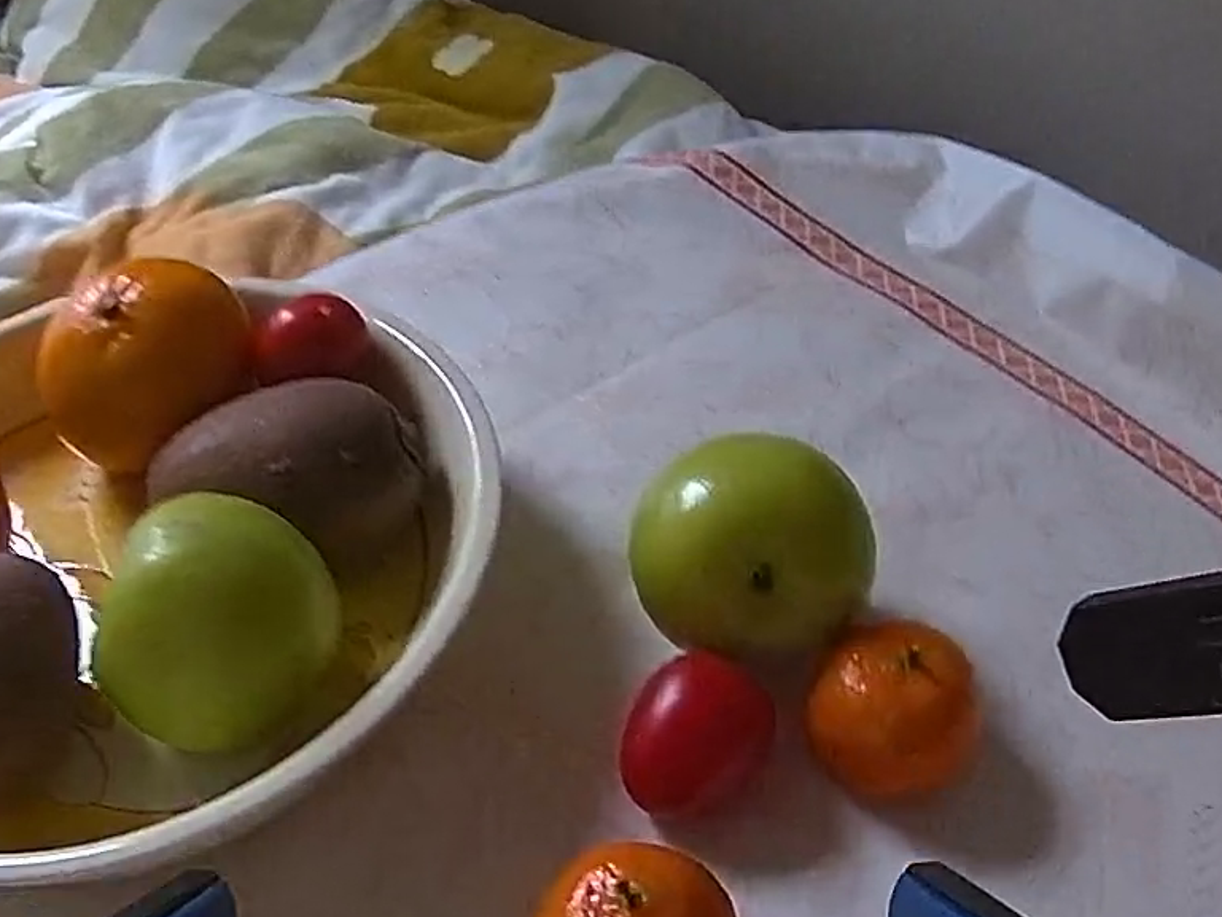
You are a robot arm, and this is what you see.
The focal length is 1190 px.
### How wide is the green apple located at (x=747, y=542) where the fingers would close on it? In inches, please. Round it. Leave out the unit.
2

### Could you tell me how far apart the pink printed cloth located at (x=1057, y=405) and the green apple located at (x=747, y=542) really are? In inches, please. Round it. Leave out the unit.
6

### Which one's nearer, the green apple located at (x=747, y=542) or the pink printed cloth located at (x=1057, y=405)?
green apple

